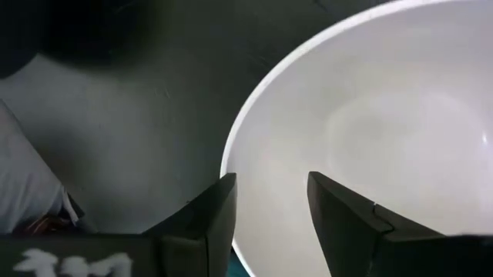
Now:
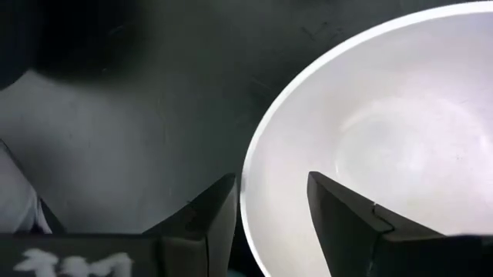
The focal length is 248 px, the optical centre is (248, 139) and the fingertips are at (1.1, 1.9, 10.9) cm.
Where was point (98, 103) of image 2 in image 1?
[107, 89]
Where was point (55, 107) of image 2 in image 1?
[66, 93]
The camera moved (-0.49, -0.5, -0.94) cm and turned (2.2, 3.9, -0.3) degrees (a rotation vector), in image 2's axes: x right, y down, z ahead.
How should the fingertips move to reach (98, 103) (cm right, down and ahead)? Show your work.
Match in image 1: (107, 89)
Lens distortion: small
Corrected for the turn = (107, 89) rotated by (-2.2, -3.9, 0.3) degrees = (85, 96)
Shift in x = 85 - 98 = -13 px
Pixels from centre = 85 - 248 = -163 px
Depth = (focal length * move right - pixels from centre * move ahead) / shift = (248 * (-0.49) - (-163) * (-0.94)) / (-13) = (-121.52 - 153.22) / (-13) = -274.74 / (-13) = 21.1 cm
Right of the camera ~ -12.9 cm
Down from the camera ~ -3.1 cm
From the fingertips = (right, down, depth) - fingertips = (-12.9, -3.1, 21.1) - (1.1, 1.9, 10.9) = (-14.0, -5.0, 10.2) cm
Between the fingers? no
